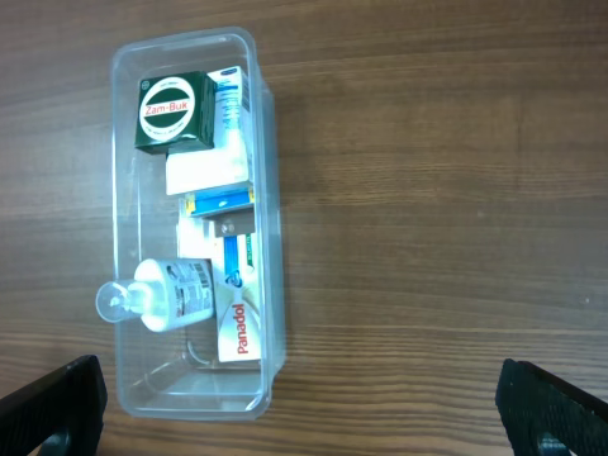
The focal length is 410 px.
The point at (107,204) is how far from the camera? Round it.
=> Approx. 18 in
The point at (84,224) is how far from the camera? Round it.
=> Approx. 19 in
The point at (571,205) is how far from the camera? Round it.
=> Approx. 15 in
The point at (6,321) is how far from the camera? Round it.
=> Approx. 19 in
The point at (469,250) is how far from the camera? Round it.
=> Approx. 15 in
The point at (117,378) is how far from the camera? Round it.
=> Approx. 14 in
